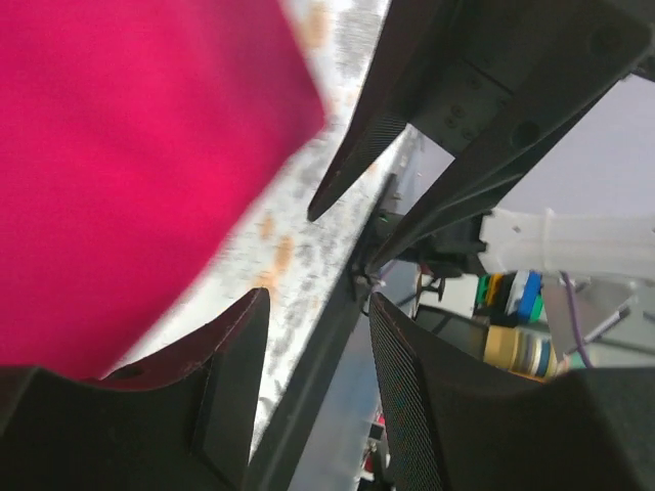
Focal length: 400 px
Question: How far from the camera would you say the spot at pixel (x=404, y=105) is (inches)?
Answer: Looks like 6.9 in.

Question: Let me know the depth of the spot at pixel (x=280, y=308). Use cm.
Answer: Looks like 32.6 cm.

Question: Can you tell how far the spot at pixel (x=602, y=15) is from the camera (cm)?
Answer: Roughly 11.1 cm from the viewpoint.

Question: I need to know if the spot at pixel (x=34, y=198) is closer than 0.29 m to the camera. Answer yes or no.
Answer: yes

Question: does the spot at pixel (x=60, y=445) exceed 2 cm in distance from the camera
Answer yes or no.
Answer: yes

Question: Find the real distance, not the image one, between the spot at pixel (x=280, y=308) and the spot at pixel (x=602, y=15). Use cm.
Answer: About 26.7 cm.

